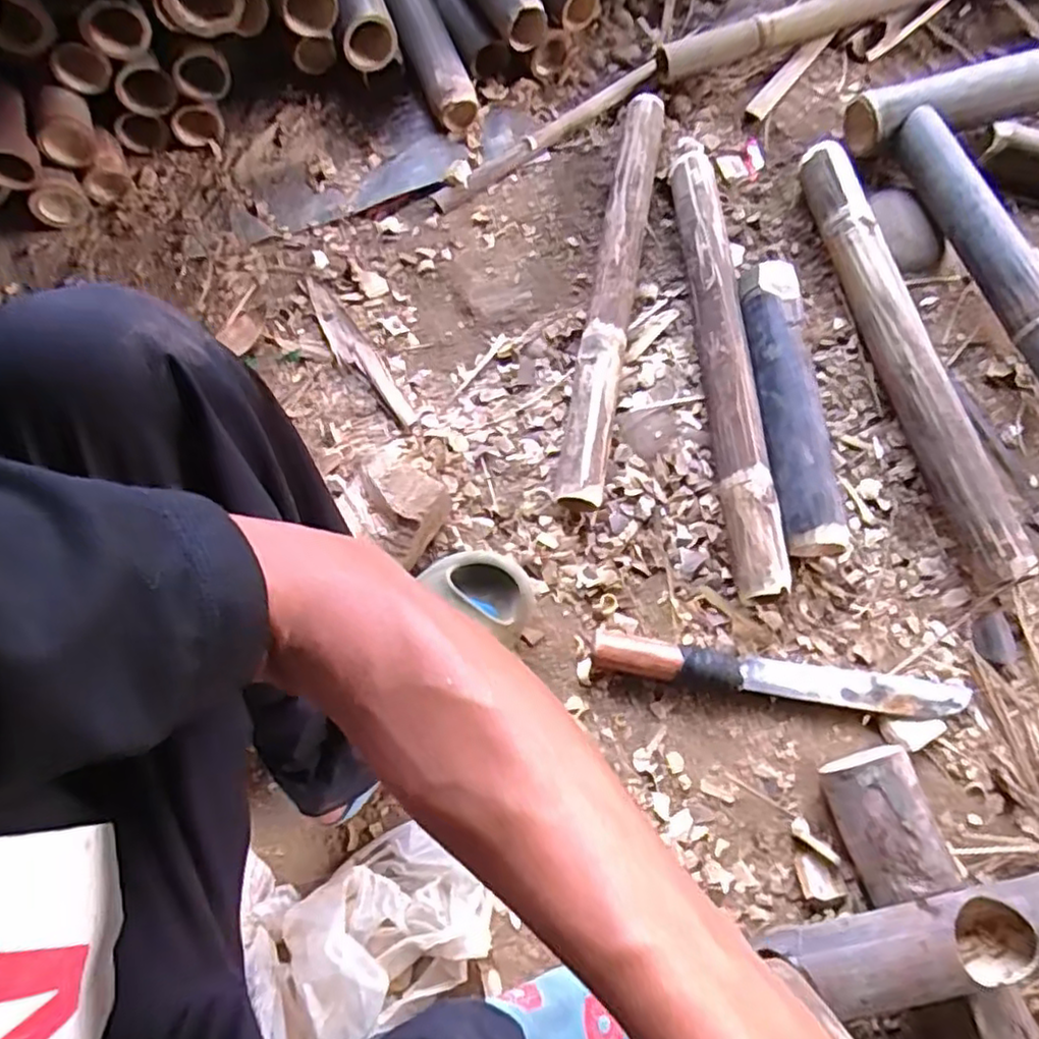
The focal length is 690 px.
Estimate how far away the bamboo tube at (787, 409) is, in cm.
72.7
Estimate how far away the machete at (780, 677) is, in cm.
64.4
